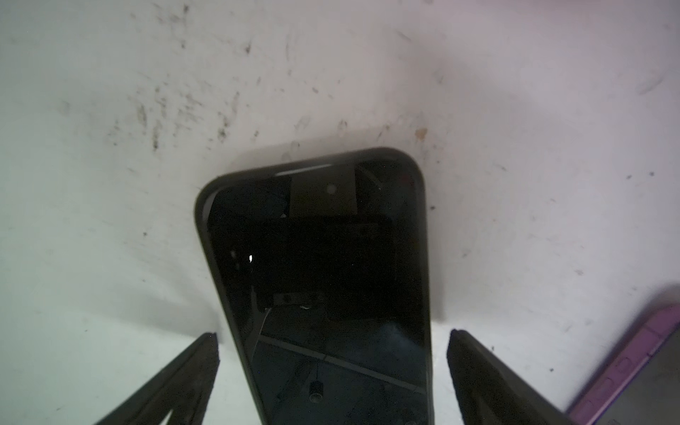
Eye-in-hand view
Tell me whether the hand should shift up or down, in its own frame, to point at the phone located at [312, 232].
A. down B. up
B

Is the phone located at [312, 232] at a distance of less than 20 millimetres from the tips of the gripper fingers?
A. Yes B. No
B

